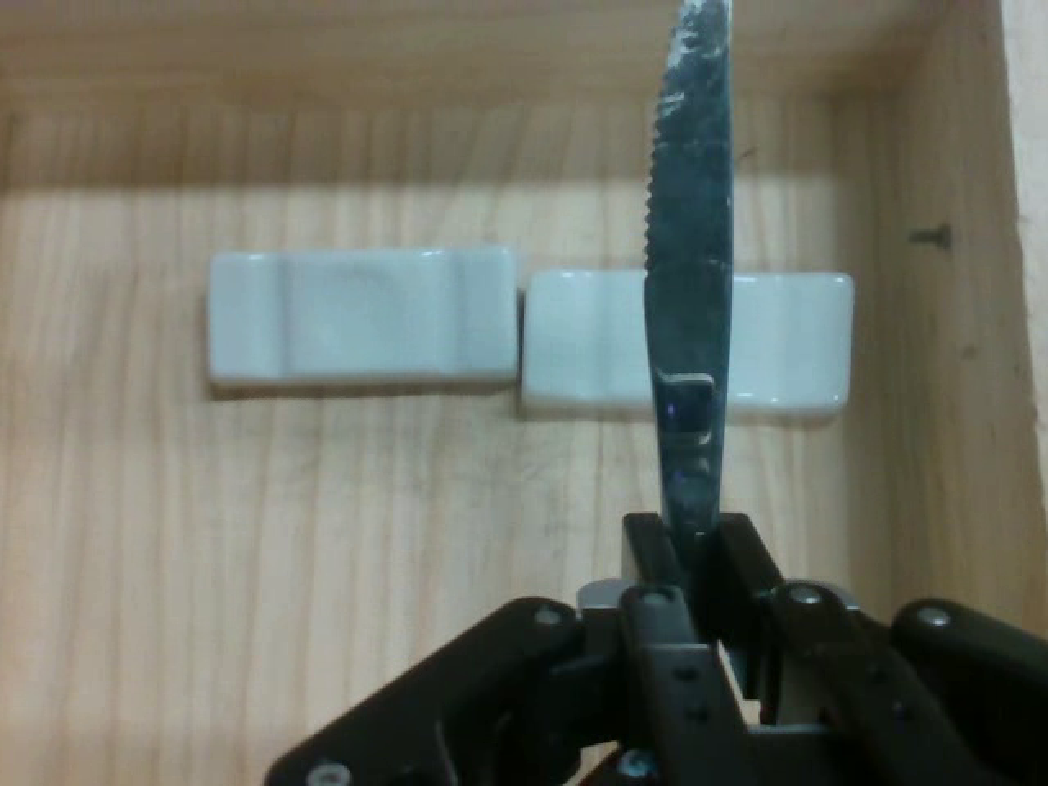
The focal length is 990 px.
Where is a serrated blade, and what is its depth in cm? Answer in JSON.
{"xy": [690, 203], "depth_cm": 16.6}
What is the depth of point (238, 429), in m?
0.351
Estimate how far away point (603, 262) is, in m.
0.352
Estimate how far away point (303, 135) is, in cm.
37.0
